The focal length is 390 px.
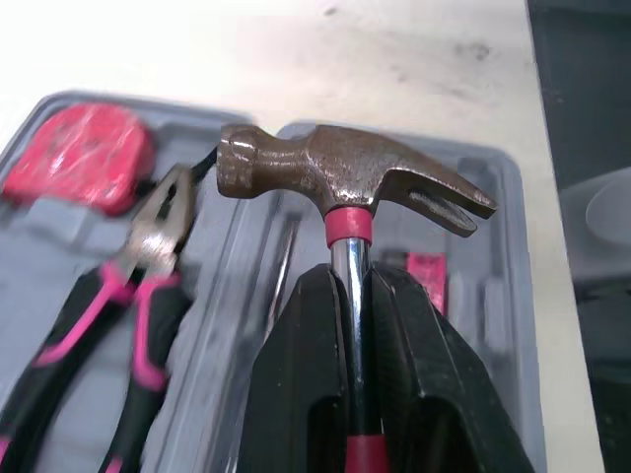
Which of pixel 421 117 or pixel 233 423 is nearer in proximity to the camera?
pixel 233 423

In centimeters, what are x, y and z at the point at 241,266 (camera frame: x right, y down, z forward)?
(-3.2, 1.1, 15.9)

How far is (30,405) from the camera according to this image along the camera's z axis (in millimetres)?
135

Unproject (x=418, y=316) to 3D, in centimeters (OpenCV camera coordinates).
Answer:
(1.8, 1.4, 7.0)

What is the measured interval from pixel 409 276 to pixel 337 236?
23 mm

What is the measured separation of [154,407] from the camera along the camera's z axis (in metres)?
0.138

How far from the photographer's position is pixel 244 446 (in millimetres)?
56

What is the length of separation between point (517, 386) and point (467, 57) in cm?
20.9

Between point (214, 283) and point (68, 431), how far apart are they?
0.075 m

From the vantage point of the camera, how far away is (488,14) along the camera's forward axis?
277 mm

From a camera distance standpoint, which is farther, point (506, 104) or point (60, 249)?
point (506, 104)

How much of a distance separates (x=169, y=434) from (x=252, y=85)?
7.60 inches

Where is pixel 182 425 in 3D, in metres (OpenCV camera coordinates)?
(-0.047, 0.064, 0.132)

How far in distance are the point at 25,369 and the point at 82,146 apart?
0.101 meters

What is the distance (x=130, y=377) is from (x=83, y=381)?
0.078ft

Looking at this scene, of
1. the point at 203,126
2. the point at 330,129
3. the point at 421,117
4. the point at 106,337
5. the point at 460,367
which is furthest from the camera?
the point at 421,117

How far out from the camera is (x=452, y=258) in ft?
0.560

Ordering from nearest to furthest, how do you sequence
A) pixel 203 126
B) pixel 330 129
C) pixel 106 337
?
pixel 330 129
pixel 106 337
pixel 203 126

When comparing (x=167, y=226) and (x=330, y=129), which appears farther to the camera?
(x=167, y=226)

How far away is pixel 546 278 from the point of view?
18.3 centimetres

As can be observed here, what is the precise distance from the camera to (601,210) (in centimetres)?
28.7

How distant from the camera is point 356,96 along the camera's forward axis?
0.776 ft

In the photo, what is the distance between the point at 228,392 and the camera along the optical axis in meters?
0.137
